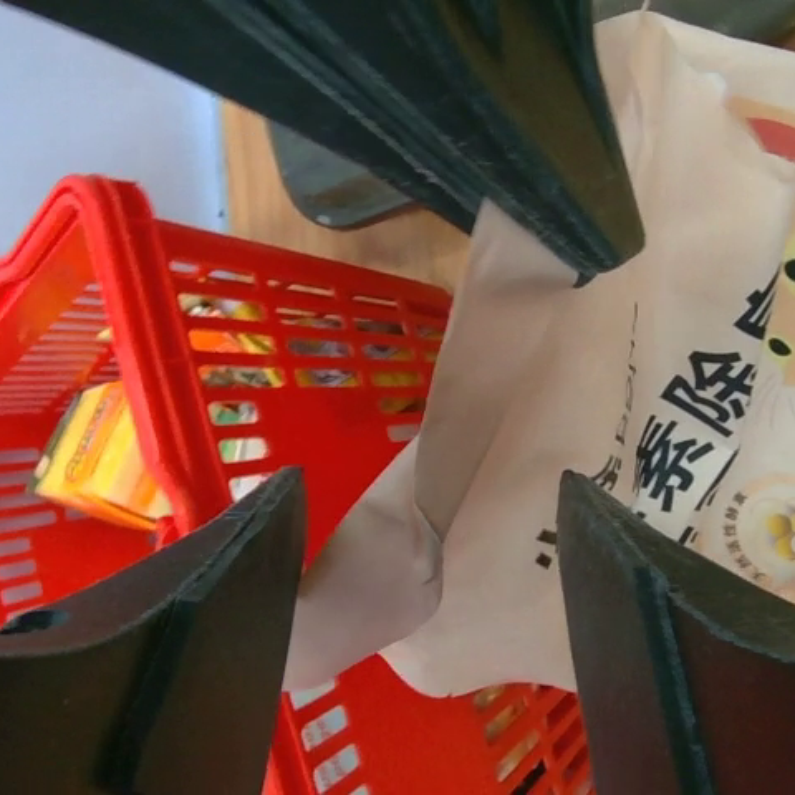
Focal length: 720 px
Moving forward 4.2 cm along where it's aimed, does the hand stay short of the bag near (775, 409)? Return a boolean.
True
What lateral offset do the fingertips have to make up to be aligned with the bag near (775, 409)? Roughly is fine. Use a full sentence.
For the fingers to line up with the bag near (775, 409), the hand should shift 0.11 m right.
